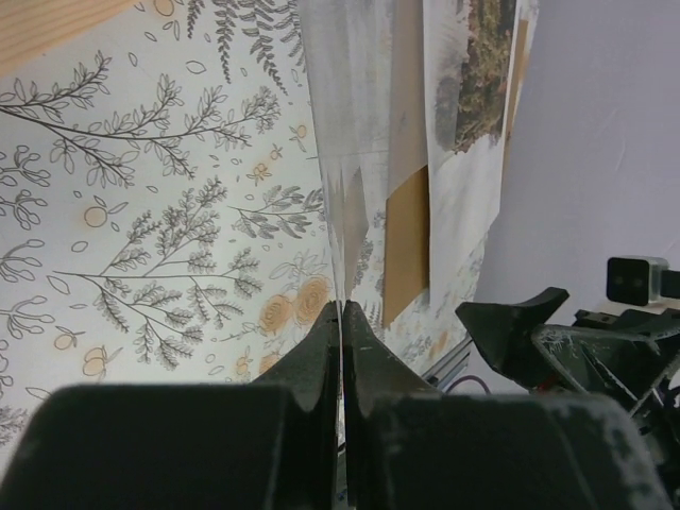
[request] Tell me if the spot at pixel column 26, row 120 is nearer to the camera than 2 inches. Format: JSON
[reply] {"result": false}
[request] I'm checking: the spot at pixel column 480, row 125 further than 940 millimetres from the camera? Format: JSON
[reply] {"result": false}
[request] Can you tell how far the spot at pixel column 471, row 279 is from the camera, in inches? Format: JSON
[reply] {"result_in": 28}
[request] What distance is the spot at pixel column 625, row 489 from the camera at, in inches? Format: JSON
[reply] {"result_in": 1}
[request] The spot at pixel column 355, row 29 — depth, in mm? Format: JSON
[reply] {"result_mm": 285}
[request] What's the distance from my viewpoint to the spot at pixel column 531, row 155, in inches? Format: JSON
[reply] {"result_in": 29}
